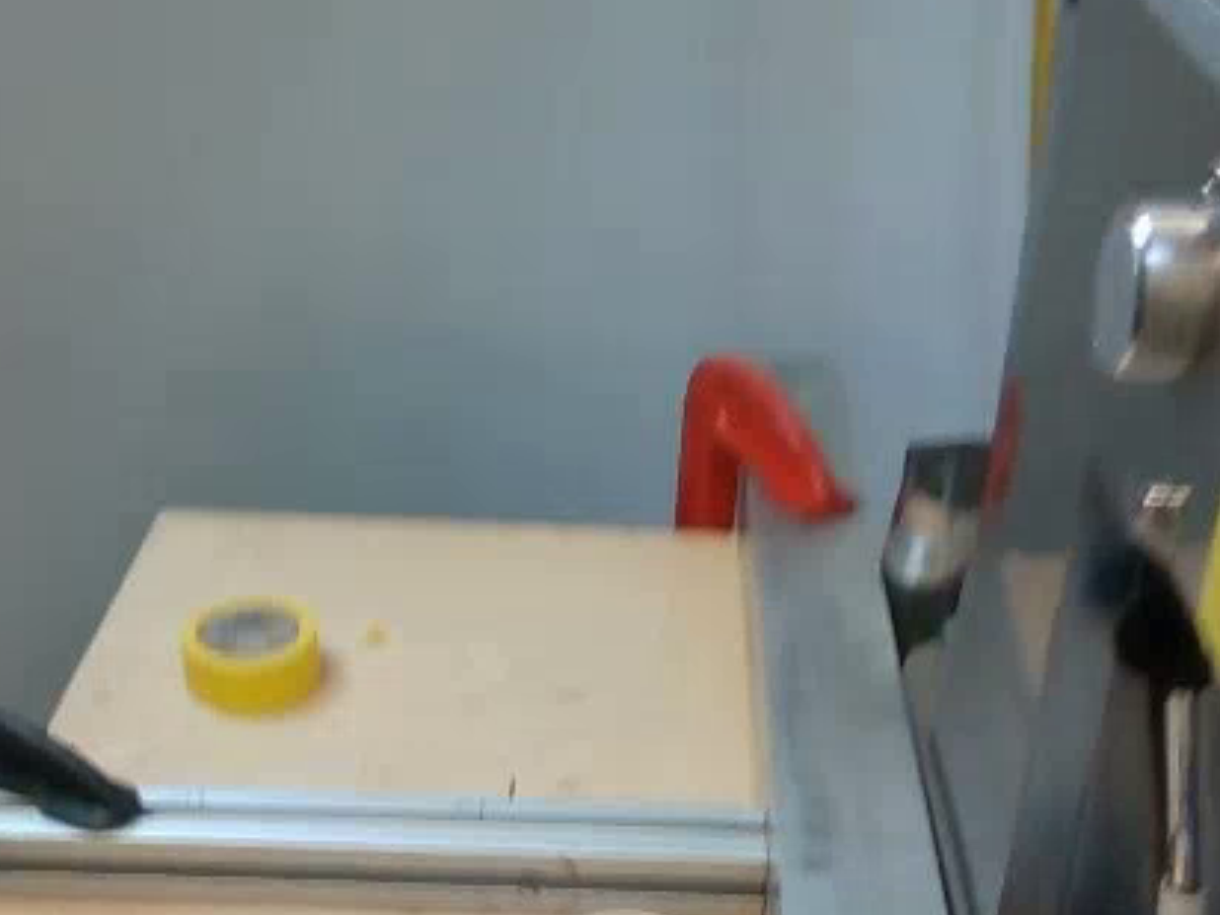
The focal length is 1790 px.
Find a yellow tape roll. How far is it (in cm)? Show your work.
Position in the image: (250, 652)
Edge pixels: (182, 655), (318, 655)
Size in pixels = 318 - 182 = 136 px
Physical size ≈ 5.5 cm
Depth = focal length * physical size / size in pixels = 1790 * 5.5 / 136 = 72.4 cm
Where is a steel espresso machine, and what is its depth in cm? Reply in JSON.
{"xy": [1171, 670], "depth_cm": 46.7}
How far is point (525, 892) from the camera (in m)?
0.632
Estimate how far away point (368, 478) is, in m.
1.047
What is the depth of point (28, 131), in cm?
96.0
